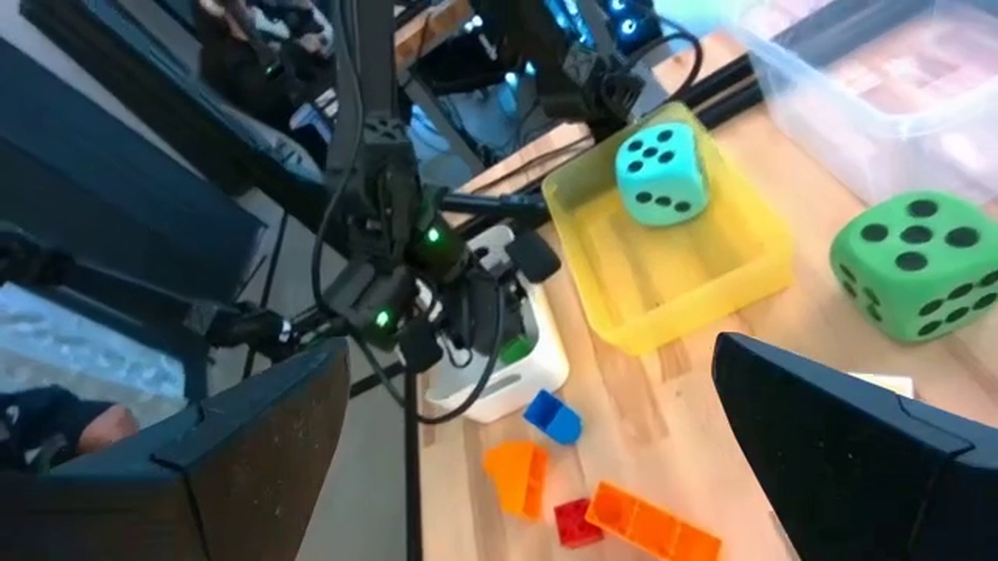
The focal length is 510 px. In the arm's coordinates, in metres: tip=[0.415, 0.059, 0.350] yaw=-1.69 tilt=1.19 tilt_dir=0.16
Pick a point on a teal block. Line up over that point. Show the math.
Teal block: pixel (660, 176)
Where the gripper would land: below the picture
Offset right in the picture ≈ 0.001 m
Offset up in the picture ≈ 0.359 m
Picture right, in the arm's axes = (cos(yaw), sin(yaw)) = (cos(-1.69), sin(-1.69)) = (-0.119, -0.993)
Picture up, in the arm's axes = (-sin(yaw), cos(yaw)) = (0.993, -0.119)
Move = offset right * picture right + offset up * picture up = 0.001 * (-0.119, -0.993) + 0.359 * (0.993, -0.119) = (0.356, -0.044) m
Goal = tip + move = (0.415, 0.059) + (0.356, -0.044) = (0.771, 0.015) m
Length of the move = sqrt(0.356^2 + (-0.044)^2) = 0.359 m
Lined up to begin with (within 0.02 m)? 0.359 >= 0.02, so no
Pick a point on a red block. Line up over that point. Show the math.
Red block: pixel (580, 535)
Where the gripper would land: below the picture
Offset right in the picture ≈ -0.159 m
Offset up in the picture ≈ 0.067 m
Picture right, in the arm's axes = (cos(yaw), sin(yaw)) = (cos(-1.69), sin(-1.69)) = (-0.119, -0.993)
Picture up, in the arm's axes = (-sin(yaw), cos(yaw)) = (0.993, -0.119)
Move = offset right * picture right + offset up * picture up = -0.159 * (-0.119, -0.993) + 0.067 * (0.993, -0.119) = (0.085, 0.150) m
Goal = tip + move = (0.415, 0.059) + (0.085, 0.150) = (0.500, 0.209) m
Length of the move = sqrt(0.085^2 + 0.150^2) = 0.172 m
Lined up to begin with (within 0.02 m)? 0.172 >= 0.02, so no
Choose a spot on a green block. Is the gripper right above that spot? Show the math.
Green block: pixel (916, 248)
Where the gripper would land: below the picture
Offset right in the picture ≈ 0.139 m
Offset up in the picture ≈ 0.186 m
Picture right, in the arm's axes = (cos(yaw), sin(yaw)) = (cos(-1.69), sin(-1.69)) = (-0.119, -0.993)
Picture up, in the arm's axes = (-sin(yaw), cos(yaw)) = (0.993, -0.119)
Move = offset right * picture right + offset up * picture up = 0.139 * (-0.119, -0.993) + 0.186 * (0.993, -0.119) = (0.168, -0.160) m
Goal = tip + move = (0.415, 0.059) + (0.168, -0.160) = (0.583, -0.101) m
Length of the move = sqrt(0.168^2 + (-0.160)^2) = 0.232 m
Lined up (within 0.02 m)? 0.232 >= 0.02, so no
